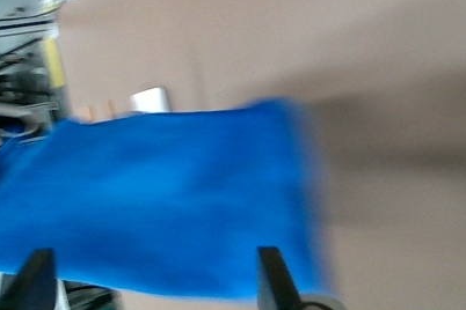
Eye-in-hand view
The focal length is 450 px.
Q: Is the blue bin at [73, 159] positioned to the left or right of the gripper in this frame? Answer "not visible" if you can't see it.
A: not visible
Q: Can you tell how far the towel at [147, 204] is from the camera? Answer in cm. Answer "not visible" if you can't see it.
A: Around 28.5 centimetres.
